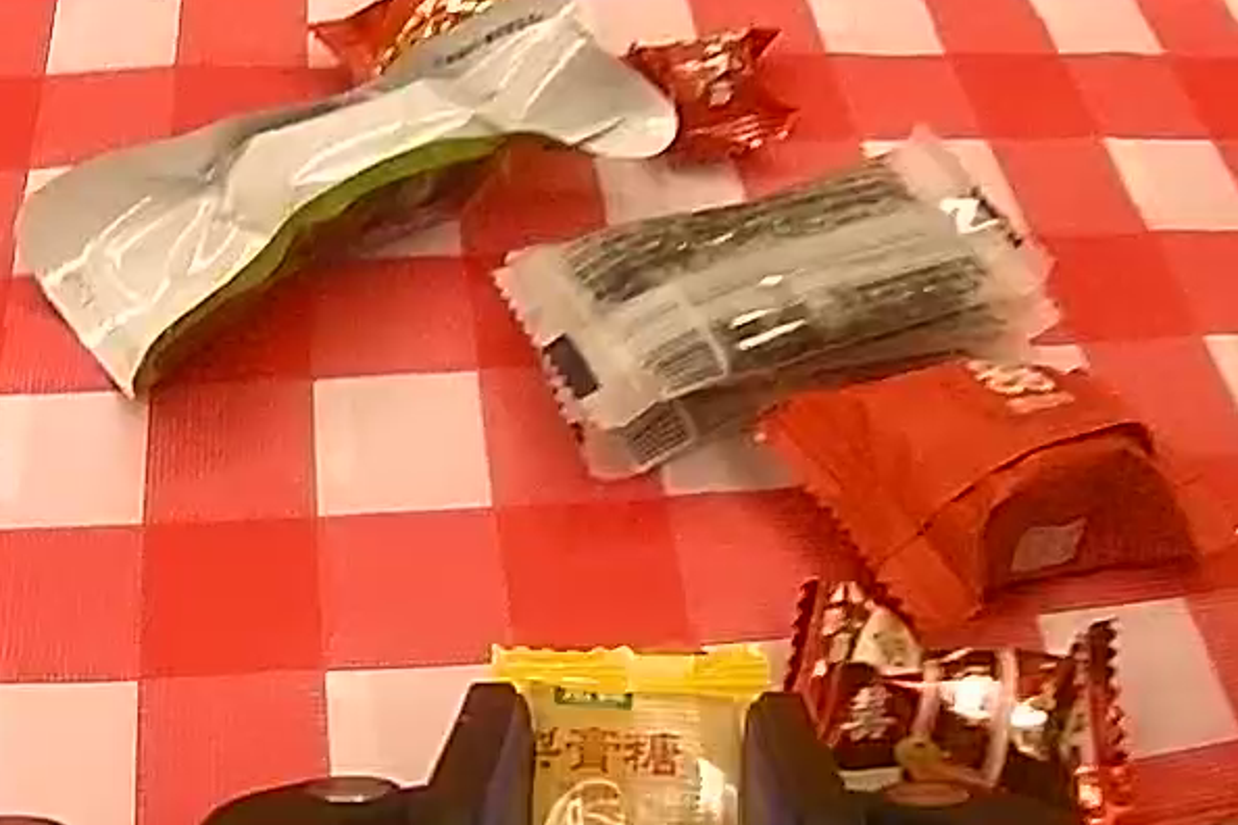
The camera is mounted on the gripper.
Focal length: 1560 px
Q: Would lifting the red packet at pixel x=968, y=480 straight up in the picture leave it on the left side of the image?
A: no
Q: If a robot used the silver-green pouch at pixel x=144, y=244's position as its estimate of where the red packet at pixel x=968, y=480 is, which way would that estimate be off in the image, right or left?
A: left
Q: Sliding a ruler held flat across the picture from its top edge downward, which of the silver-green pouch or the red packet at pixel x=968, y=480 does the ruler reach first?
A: the silver-green pouch
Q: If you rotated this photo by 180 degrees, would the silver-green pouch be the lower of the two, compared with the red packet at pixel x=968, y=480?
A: yes
